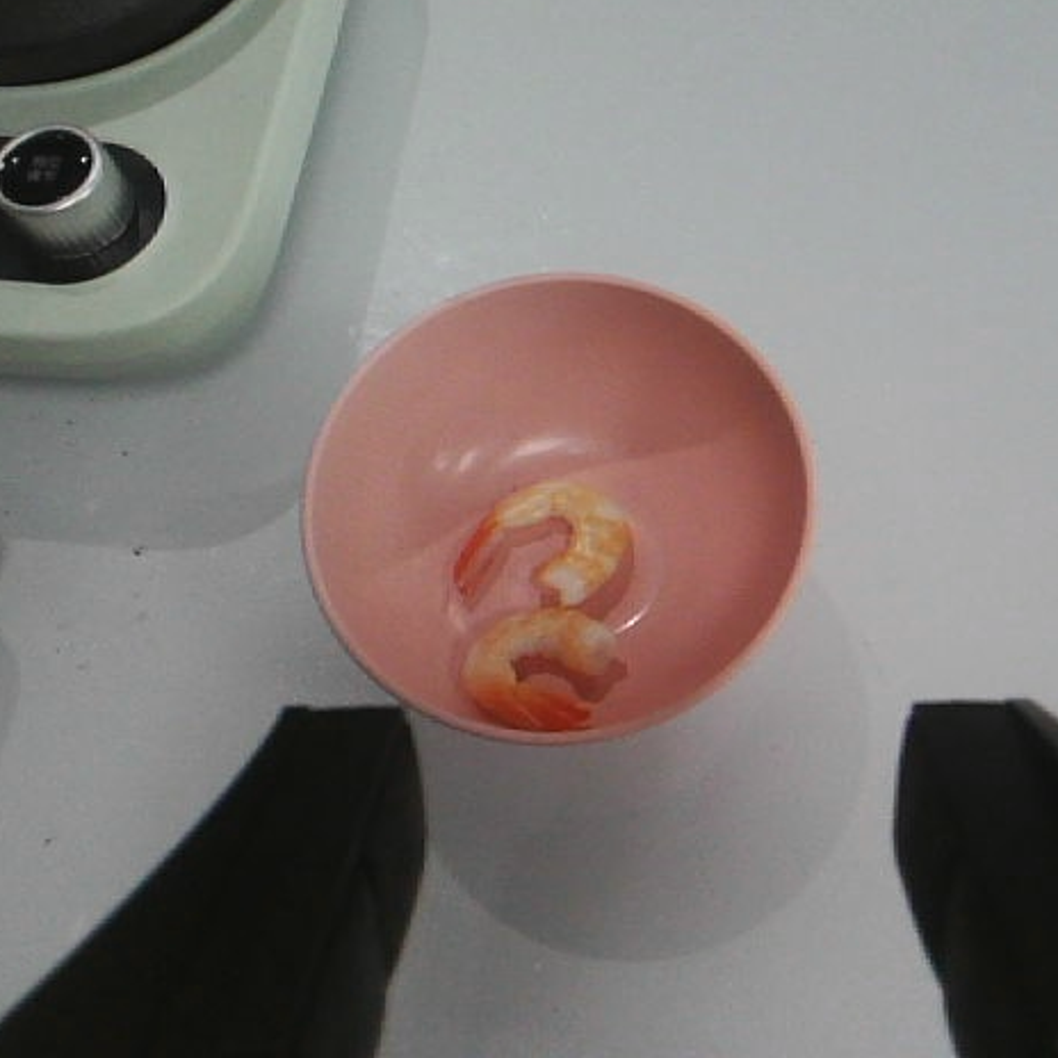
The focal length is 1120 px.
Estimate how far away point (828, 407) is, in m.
0.37
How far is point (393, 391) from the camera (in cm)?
32.0
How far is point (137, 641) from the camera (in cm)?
34.2
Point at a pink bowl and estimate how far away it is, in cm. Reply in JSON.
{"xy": [603, 384], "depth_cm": 34.5}
